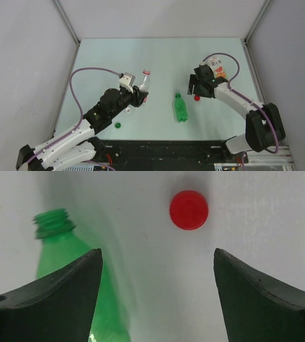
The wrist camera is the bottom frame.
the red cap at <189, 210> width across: 3.2 cm
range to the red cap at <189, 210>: 20.0 cm
